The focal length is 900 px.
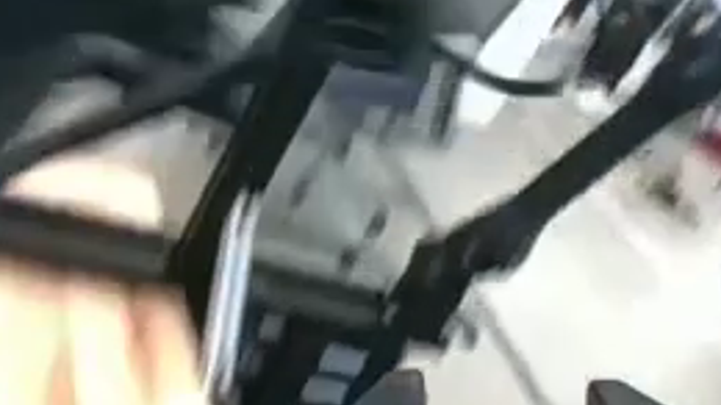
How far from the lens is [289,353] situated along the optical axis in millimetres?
915

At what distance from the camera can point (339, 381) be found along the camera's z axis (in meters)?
0.935

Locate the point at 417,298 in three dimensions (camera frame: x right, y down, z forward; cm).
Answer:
(5.9, 9.6, 89.2)

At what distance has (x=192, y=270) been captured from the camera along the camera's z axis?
30.73 inches

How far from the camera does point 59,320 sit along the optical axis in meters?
0.680

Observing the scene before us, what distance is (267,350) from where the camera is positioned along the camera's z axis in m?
0.908

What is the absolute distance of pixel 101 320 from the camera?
2.307ft

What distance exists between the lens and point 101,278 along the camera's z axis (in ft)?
2.455

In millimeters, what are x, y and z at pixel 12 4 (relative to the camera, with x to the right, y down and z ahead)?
(-90, -51, 245)

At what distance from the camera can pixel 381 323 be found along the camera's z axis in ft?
3.033

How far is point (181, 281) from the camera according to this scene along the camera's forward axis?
78.5 centimetres
